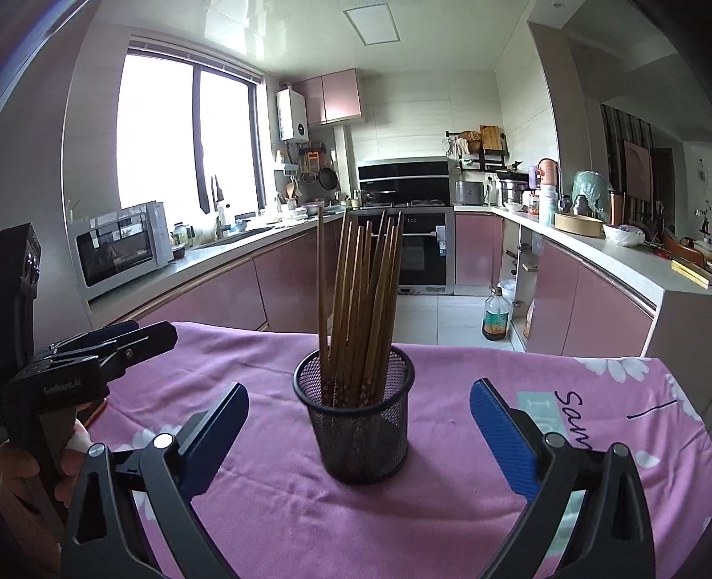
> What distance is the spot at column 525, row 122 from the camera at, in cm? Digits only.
145.4
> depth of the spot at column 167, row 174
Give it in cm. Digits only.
119.5
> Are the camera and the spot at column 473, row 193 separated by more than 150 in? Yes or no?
no
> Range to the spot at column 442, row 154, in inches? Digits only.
91.2
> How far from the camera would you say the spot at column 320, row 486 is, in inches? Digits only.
7.8
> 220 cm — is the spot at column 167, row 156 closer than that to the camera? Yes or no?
yes
